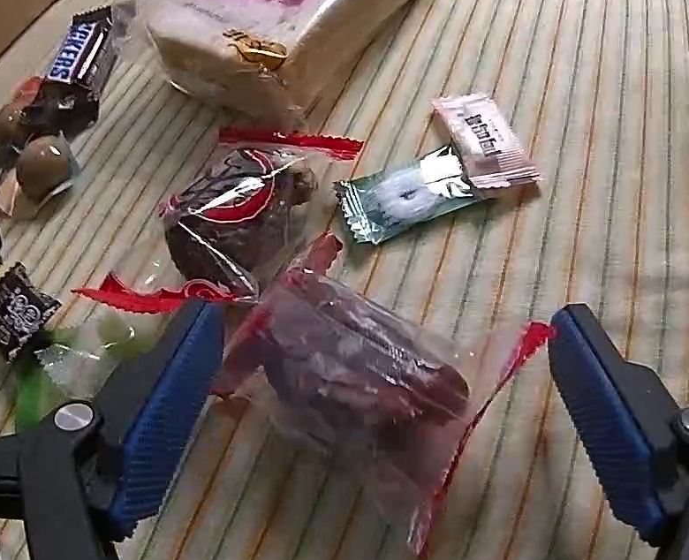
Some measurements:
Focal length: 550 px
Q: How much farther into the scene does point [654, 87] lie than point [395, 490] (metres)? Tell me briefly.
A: 0.050 metres.
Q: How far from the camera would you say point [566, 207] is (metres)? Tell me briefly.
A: Maybe 0.154 metres.
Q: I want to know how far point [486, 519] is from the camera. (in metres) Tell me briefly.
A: Depth: 0.118 metres.
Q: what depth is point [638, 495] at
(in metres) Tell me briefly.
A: Roughly 0.069 metres.
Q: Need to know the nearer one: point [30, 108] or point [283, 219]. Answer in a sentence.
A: Point [283, 219] is in front.
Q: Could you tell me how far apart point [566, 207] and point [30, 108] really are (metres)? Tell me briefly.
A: About 0.228 metres.
